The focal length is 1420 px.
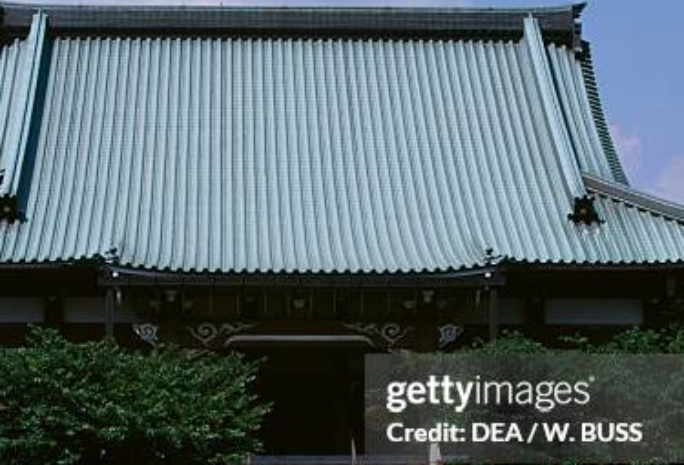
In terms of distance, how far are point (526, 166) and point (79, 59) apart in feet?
38.9

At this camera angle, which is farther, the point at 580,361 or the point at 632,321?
the point at 632,321

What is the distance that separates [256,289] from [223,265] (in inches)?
34.2

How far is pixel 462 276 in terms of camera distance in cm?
2839

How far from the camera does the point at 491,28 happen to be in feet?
124

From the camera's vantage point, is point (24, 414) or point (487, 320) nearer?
point (24, 414)

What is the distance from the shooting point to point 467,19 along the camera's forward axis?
37.8m

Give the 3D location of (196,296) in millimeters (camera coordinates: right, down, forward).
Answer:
(-3077, 1345, 29785)

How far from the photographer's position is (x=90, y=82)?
3580cm

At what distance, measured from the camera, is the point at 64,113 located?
34.7 meters

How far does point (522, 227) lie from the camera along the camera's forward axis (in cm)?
3127

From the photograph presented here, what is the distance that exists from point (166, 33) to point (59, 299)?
10.4m

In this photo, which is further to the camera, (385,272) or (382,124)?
(382,124)

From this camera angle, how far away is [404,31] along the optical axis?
3773cm

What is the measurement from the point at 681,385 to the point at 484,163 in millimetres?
11658

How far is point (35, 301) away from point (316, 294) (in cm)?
595

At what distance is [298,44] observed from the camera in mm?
37346

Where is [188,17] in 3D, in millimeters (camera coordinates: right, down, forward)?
(-4027, -5655, 37309)

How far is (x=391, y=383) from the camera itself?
2849 centimetres

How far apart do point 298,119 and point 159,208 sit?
4.99 metres

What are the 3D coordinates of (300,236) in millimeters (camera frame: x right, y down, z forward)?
(-905, 78, 30606)

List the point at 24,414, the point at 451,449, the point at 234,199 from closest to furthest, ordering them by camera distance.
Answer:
1. the point at 24,414
2. the point at 451,449
3. the point at 234,199

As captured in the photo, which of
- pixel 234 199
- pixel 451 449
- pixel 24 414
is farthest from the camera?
pixel 234 199
